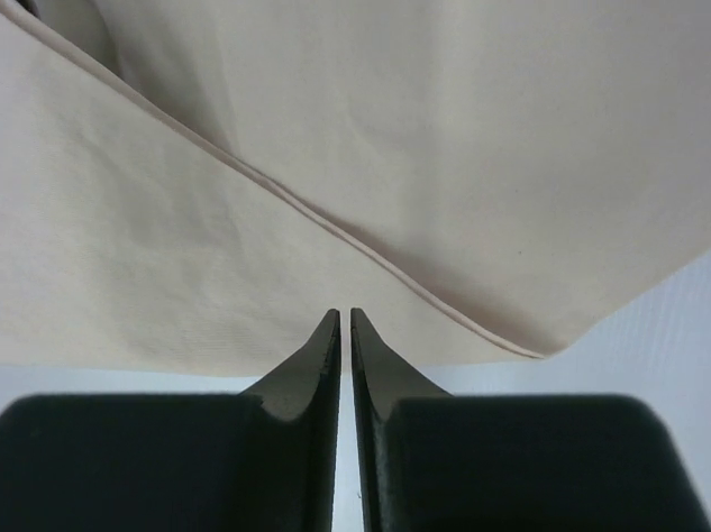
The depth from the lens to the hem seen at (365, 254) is 20.0 centimetres.
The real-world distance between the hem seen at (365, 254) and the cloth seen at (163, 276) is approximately 8.9 centimetres.
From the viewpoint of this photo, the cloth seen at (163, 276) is 18.6 centimetres away.
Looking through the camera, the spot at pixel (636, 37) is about 15.5 centimetres away.
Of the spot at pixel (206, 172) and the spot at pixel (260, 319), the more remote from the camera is the spot at pixel (260, 319).
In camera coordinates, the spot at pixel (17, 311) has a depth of 19.1 centimetres.
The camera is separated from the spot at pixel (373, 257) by 20.1 centimetres.
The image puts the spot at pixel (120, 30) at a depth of 18.2 centimetres.
